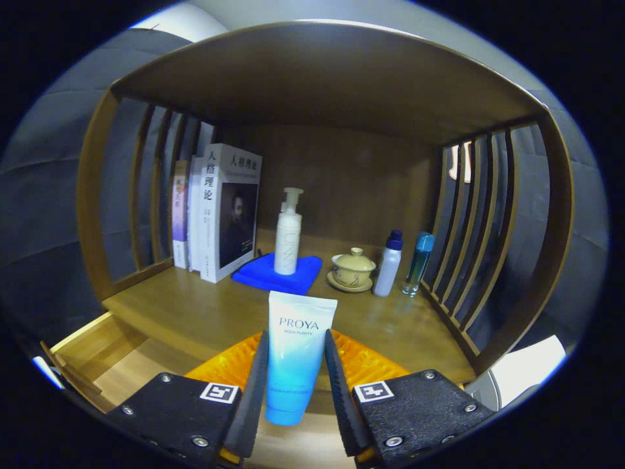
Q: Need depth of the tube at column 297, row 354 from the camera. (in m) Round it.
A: Somewhere near 0.11 metres.
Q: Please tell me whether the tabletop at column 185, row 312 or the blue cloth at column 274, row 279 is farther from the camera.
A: The blue cloth lies farther out.
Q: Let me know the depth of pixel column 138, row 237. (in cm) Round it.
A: Pixel column 138, row 237 sits about 27 centimetres away.
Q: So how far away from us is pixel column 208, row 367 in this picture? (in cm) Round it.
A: Roughly 7 centimetres from the viewpoint.
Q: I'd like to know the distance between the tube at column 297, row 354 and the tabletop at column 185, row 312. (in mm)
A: Roughly 208 millimetres in a straight line.
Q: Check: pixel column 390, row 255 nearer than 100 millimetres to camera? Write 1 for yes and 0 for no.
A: 0
